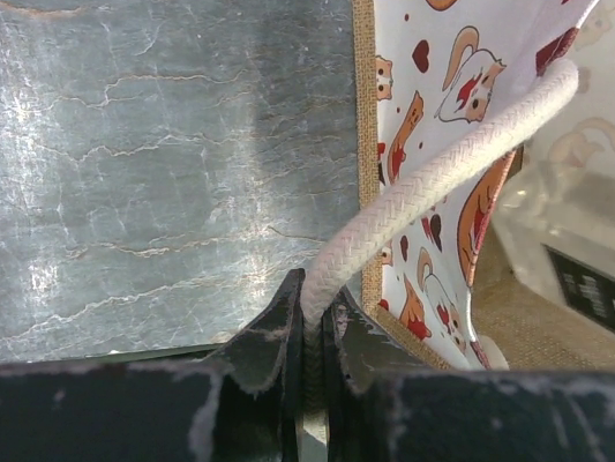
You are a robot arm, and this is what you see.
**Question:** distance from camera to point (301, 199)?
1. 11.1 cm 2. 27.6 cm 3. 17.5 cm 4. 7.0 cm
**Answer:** 2.

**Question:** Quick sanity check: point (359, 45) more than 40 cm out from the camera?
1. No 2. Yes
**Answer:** 1.

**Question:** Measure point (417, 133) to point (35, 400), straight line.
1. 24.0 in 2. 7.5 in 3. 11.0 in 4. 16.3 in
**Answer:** 2.

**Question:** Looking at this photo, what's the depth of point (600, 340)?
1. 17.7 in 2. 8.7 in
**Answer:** 2.

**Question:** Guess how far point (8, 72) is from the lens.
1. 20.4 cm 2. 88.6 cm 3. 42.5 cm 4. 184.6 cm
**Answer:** 1.

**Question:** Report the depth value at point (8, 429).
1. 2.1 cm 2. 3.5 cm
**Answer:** 2.

